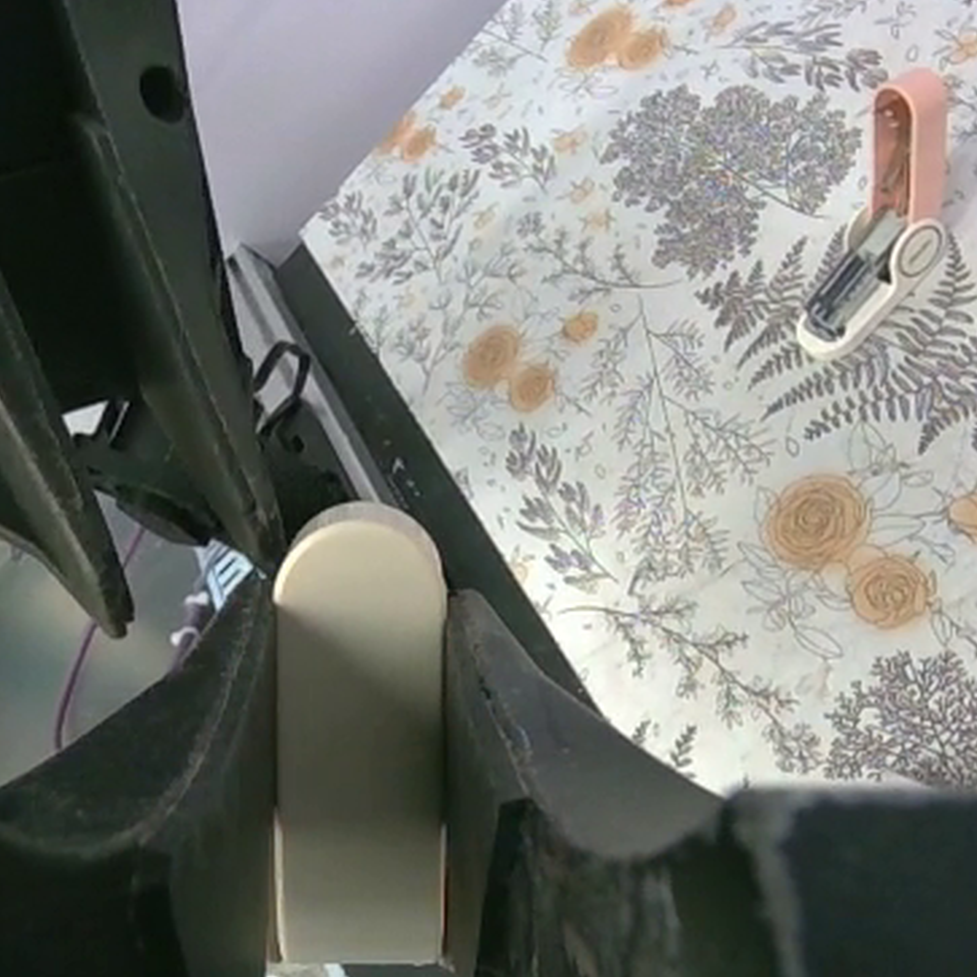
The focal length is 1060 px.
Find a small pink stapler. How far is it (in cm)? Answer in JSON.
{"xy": [894, 238], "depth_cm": 40.8}
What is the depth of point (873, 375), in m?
0.41
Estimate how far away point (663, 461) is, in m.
0.47
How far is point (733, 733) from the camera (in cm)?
39.1
